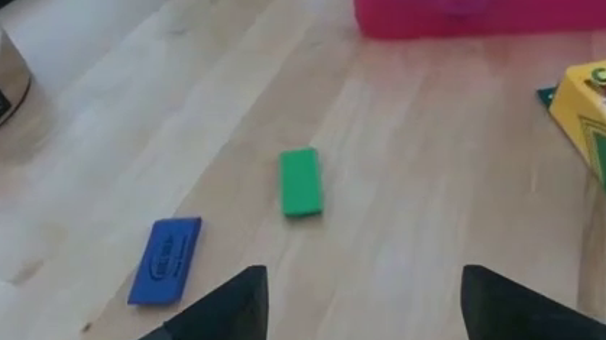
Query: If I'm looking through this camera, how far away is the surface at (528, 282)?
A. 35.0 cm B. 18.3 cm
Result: B
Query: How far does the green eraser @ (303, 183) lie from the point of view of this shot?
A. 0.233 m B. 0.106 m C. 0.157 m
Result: A
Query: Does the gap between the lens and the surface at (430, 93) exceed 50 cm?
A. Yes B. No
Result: B
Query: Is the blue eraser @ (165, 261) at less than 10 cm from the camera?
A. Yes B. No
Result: B
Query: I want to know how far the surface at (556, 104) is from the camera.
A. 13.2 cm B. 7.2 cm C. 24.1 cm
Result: C
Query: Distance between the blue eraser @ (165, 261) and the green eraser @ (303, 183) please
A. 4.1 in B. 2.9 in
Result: B
